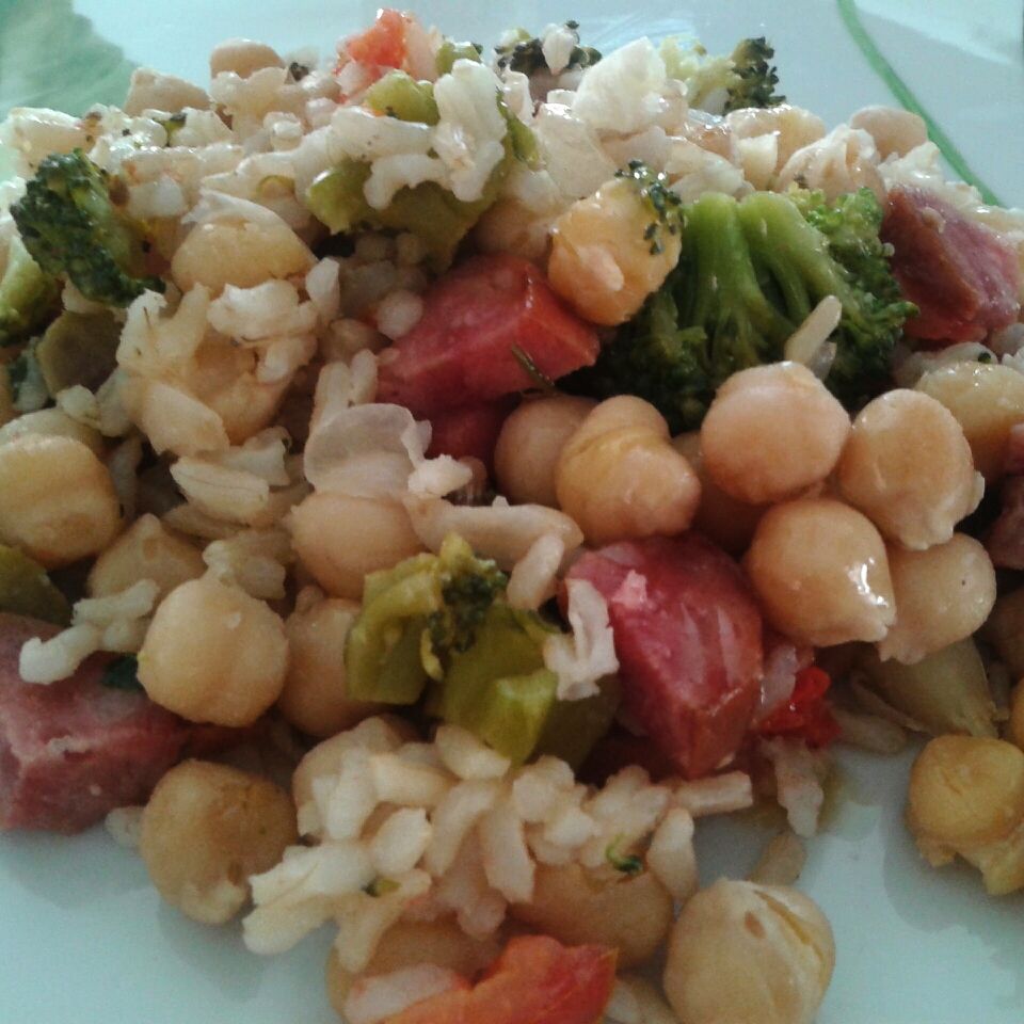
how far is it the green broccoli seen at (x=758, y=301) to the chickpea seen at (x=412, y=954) 2.5 in
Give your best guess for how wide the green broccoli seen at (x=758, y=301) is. 1.2 in
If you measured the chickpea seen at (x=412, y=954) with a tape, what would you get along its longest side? 0.5 in
